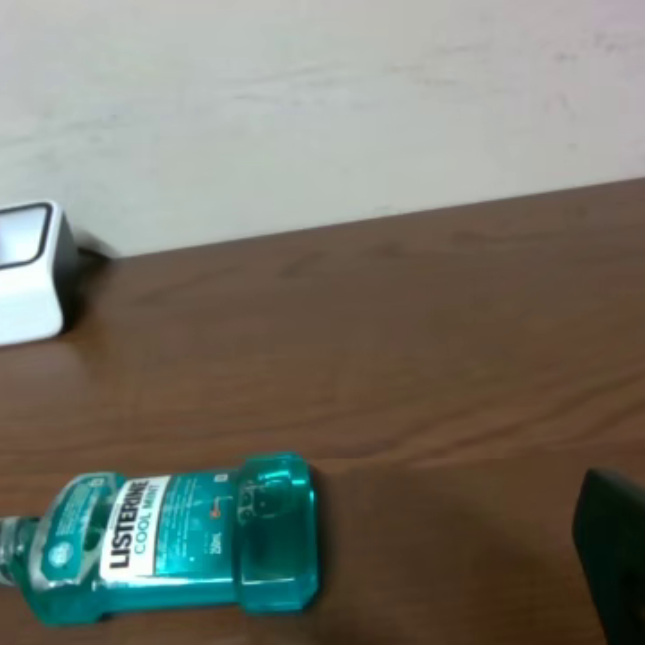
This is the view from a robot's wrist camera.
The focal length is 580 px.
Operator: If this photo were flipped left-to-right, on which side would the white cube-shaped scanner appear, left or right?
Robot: right
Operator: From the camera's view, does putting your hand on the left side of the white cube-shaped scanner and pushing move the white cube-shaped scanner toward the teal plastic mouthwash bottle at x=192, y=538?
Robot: yes
